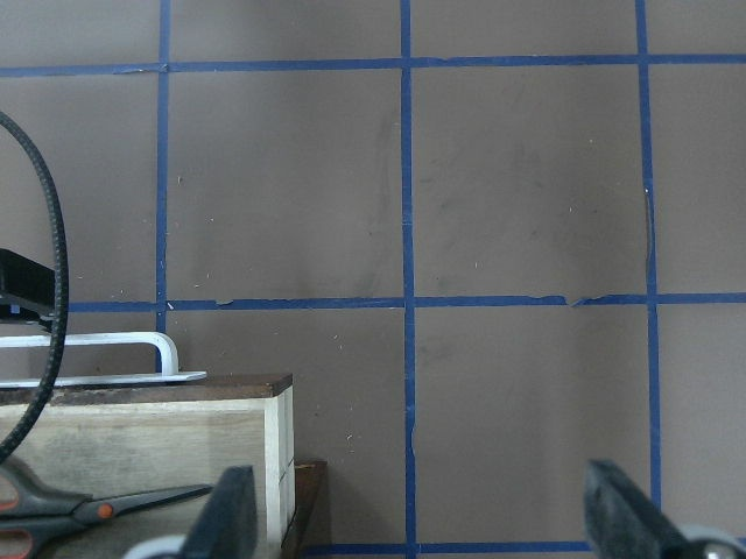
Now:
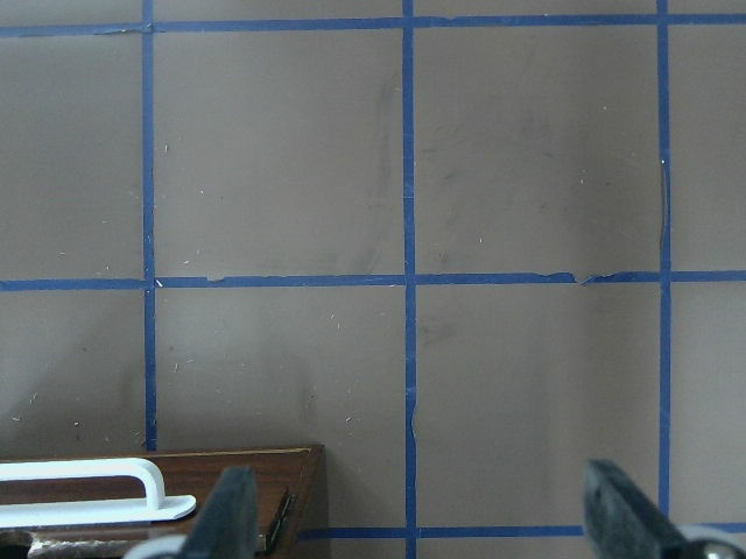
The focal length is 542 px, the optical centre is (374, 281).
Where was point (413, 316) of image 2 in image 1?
[412, 337]
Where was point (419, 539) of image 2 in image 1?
[419, 555]
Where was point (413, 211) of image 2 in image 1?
[411, 237]
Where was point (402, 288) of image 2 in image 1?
[402, 310]
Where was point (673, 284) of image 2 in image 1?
[659, 306]
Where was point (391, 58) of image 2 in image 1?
[390, 96]
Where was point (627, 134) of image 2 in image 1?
[612, 165]
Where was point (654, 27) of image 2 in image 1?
[635, 66]
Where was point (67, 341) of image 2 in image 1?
[81, 362]
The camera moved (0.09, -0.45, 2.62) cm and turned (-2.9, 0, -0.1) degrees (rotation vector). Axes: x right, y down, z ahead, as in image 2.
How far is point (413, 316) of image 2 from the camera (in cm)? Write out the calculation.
Same point in image 1: (412, 337)
Lens distortion: small
With the camera's turn undone = (412, 337) rotated by (2.9, 0, 0.1) degrees = (412, 309)
Shift in y = 309 - 316 = -7 px, too small to triangulate
Depth ≈ 50.7 cm
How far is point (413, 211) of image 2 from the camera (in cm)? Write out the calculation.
Same point in image 1: (411, 237)
Lens distortion: small
With the camera's turn undone = (411, 237) rotated by (2.9, 0, 0.1) degrees = (411, 209)
Shift in x = 411 - 413 = -2 px, too small to triangulate
Depth ≈ 50.5 cm
